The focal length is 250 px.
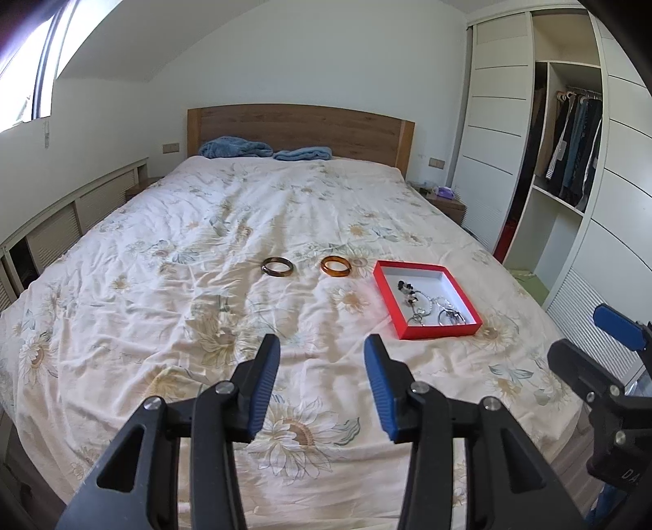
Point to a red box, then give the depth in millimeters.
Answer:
(426,301), 538 millimeters

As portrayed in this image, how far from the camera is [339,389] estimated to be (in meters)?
0.334

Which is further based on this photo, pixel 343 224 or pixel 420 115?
pixel 420 115

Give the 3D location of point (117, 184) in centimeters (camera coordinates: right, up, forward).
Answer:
(-156.3, 68.9, 133.6)

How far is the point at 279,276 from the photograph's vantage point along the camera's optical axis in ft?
1.849

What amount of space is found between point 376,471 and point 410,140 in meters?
2.179

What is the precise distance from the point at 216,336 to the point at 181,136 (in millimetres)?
2050

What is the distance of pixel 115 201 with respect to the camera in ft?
4.403

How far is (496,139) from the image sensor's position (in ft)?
4.430

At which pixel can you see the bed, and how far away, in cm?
[171,286], 46.4 cm

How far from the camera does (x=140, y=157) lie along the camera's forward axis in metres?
1.568

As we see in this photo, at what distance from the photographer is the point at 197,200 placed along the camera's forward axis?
0.939 metres

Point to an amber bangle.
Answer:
(336, 267)

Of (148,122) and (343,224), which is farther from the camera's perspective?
(148,122)

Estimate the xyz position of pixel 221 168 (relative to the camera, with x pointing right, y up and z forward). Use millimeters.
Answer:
(-633, 664, 1376)

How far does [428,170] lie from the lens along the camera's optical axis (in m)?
2.033

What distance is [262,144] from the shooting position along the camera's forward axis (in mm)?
1571

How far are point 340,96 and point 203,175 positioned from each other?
1.222 m

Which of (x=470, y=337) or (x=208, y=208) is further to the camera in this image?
(x=208, y=208)

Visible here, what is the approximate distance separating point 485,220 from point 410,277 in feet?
4.970

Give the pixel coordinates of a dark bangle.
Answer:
(277, 267)
